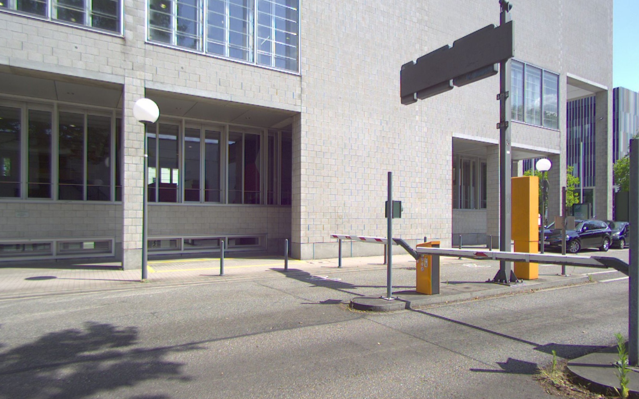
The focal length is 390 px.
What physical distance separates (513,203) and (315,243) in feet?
20.7

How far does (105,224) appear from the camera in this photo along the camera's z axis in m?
12.0

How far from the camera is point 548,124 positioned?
2214 cm

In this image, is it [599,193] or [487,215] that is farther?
[599,193]

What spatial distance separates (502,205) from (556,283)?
211 cm

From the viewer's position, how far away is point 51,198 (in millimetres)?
11182

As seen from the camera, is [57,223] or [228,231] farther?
[228,231]

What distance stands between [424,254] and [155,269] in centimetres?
685

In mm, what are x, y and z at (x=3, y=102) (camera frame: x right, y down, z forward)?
(-9311, -2734, 11001)

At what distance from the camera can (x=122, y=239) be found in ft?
32.6

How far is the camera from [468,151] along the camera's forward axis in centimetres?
2186

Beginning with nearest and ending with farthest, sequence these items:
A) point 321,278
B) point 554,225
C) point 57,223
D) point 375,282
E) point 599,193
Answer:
point 375,282 < point 321,278 < point 554,225 < point 57,223 < point 599,193

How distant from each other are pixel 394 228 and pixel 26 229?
12253 millimetres

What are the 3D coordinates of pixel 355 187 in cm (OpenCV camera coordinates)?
(130, -41, 1419)

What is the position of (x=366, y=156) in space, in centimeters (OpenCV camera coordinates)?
(174, -151, 1452)

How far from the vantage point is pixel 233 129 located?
1492 centimetres

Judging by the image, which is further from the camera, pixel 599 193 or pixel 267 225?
pixel 599 193

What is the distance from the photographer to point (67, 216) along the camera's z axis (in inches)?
449

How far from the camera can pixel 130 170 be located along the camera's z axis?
10.1 metres

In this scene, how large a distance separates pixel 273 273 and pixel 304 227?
3461 millimetres

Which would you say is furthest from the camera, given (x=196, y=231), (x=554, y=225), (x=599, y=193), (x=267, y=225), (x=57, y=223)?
(x=599, y=193)

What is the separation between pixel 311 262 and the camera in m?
11.6

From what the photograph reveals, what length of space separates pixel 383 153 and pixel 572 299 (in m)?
8.80
